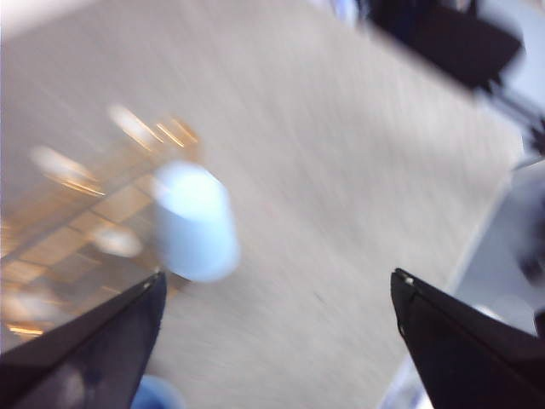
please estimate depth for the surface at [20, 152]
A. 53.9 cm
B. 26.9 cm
A
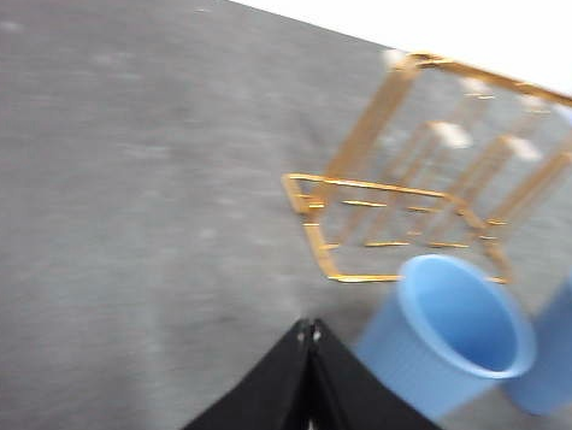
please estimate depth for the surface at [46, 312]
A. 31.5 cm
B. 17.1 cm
A
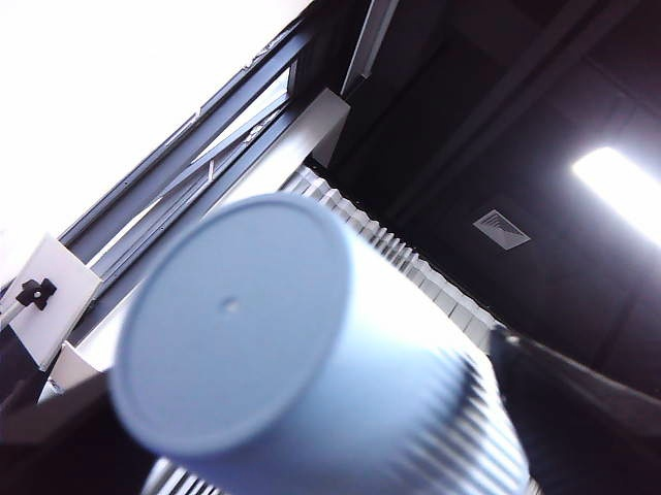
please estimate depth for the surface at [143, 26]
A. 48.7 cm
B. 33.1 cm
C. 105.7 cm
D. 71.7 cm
C
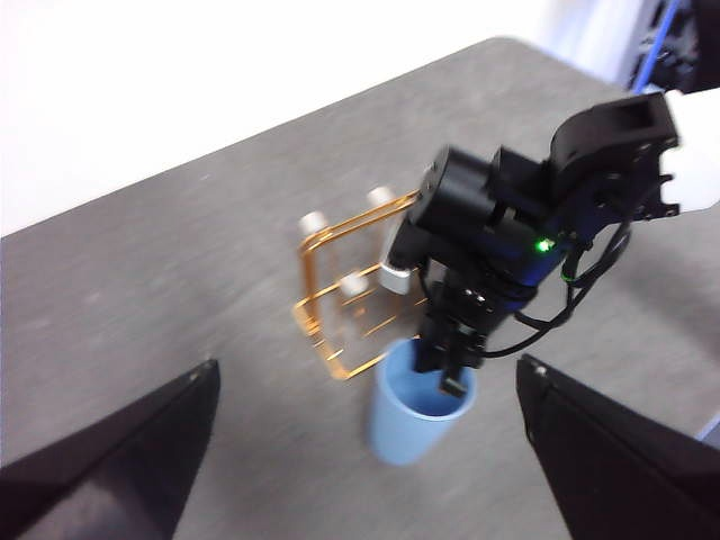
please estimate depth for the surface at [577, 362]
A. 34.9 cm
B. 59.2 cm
B
